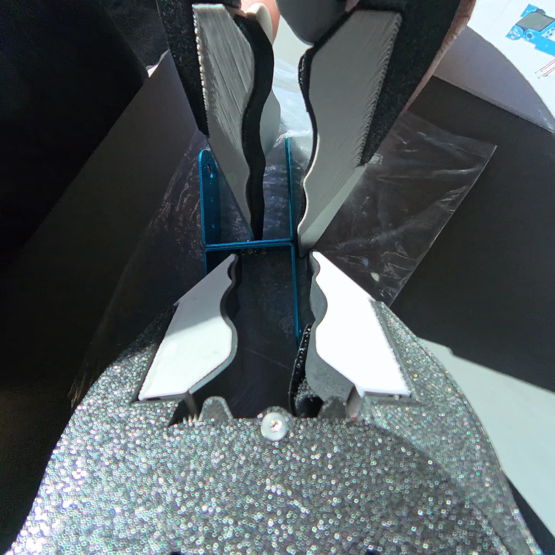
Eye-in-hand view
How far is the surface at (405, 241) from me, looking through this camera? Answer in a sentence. Measured from the camera, the surface at (405, 241) is 142 millimeters away.
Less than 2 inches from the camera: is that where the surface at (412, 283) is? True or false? False.
